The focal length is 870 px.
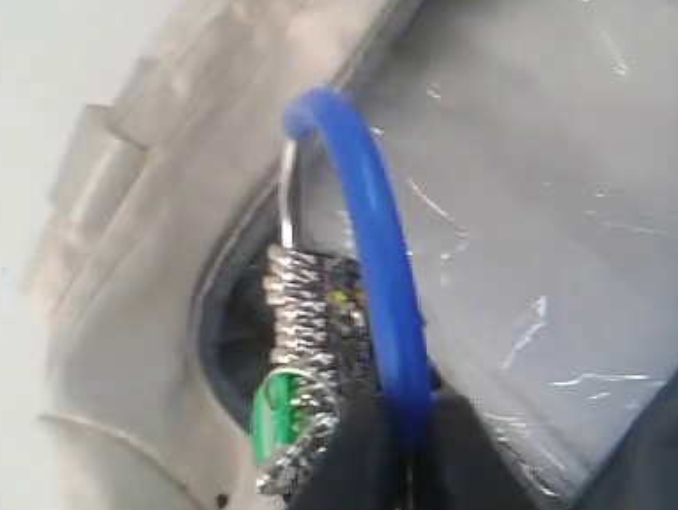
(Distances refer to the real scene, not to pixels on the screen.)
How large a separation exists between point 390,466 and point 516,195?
1.016 feet

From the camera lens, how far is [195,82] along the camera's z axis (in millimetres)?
353

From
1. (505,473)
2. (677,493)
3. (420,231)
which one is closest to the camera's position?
(505,473)

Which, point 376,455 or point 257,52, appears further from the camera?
point 257,52

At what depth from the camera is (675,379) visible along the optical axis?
1.062ft

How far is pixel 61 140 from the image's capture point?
51.8 centimetres

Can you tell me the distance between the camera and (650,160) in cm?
38.5

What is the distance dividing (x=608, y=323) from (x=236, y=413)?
0.16 meters

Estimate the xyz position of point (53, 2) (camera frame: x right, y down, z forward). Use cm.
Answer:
(-17.0, -15.1, 53.3)

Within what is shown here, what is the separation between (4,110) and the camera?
1.735 feet

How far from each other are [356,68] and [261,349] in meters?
0.13

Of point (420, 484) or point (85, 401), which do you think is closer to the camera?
point (420, 484)

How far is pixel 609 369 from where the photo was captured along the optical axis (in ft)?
1.21

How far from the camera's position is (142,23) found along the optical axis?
52.0cm

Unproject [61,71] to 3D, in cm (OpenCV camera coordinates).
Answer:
(-16.3, -10.8, 52.6)

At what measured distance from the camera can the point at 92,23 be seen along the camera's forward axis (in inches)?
20.71

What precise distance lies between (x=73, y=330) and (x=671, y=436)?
22.6 cm

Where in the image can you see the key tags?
[305, 356]
